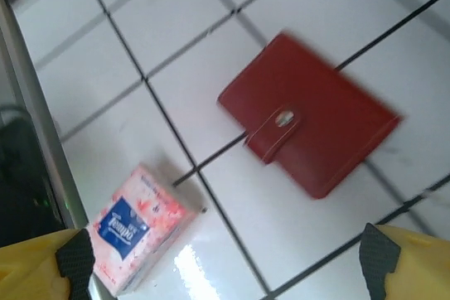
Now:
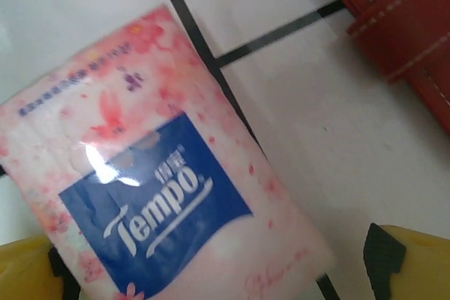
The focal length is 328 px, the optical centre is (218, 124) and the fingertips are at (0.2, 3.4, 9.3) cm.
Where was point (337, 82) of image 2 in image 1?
[247, 168]
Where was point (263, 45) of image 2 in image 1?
[215, 157]
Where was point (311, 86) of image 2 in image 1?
[236, 172]
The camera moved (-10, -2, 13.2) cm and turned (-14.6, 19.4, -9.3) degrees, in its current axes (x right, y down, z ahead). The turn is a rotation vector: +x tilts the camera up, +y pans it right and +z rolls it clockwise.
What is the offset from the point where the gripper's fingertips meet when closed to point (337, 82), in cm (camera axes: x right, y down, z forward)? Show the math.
Match in image 1: (247, 168)
Lens distortion: small
With the camera's turn undone = (247, 168) rotated by (14.6, -19.4, 9.3) degrees = (133, 78)
Shift in x = 133 - 337 = -204 px
Pixels from centre = 133 - 218 = -85 px
Depth = (focal length * move right - pixels from centre * move ahead) / shift = (328 * (-10) - (-85) * 13.2) / (-204) = (-3280 - (-1122)) / (-204) = -2158 / (-204) = 10.6 cm
Right of the camera = (x - centre x) * depth / focal length = (337 - 218) * 10.6 / 328 = 3.8 cm
Down from the camera = (y - centre y) * depth / focal length = (82 - 124) * 10.6 / 328 = -1.4 cm
From the fingertips = (right, down, depth) - fingertips = (3.8, -1.4, 10.6) - (0.2, 3.4, 9.3) = (3.6, -4.8, 1.3) cm
Between the fingers? no
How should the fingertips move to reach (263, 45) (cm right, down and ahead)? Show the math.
Match in image 1: (215, 157)
Lens distortion: small
With the camera's turn undone = (215, 157) rotated by (14.6, -19.4, 9.3) degrees = (100, 61)
Shift in x = 100 - 263 = -163 px
Pixels from centre = 100 - 218 = -118 px
Depth = (focal length * move right - pixels from centre * move ahead) / shift = (328 * (-10) - (-118) * 13.2) / (-163) = (-3280 - (-1557.6)) / (-163) = -1722.4 / (-163) = 10.6 cm
Right of the camera = (x - centre x) * depth / focal length = (263 - 218) * 10.6 / 328 = 1.5 cm
Down from the camera = (y - centre y) * depth / focal length = (45 - 124) * 10.6 / 328 = -2.6 cm
From the fingertips = (right, down, depth) - fingertips = (1.5, -2.6, 10.6) - (0.2, 3.4, 9.3) = (1.3, -6.0, 1.3) cm
Between the fingers? no
